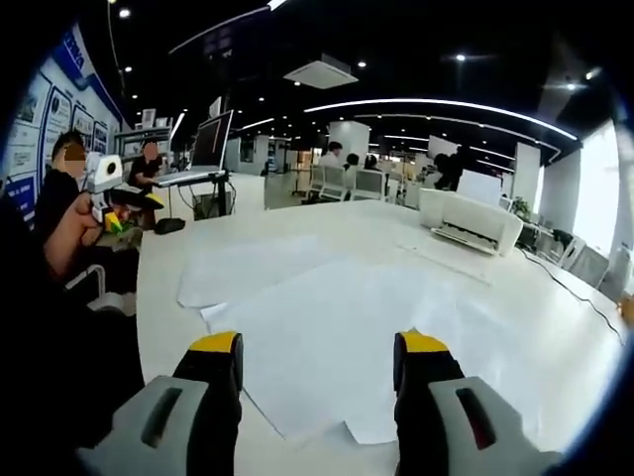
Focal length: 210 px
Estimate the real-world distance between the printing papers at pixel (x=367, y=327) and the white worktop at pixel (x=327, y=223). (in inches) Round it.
17

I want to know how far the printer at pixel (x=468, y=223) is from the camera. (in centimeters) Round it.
62

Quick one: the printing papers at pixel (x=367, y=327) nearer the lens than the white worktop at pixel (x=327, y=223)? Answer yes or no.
yes

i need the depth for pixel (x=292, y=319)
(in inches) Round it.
10

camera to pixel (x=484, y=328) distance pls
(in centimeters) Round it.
22

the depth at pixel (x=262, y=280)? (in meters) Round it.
0.32

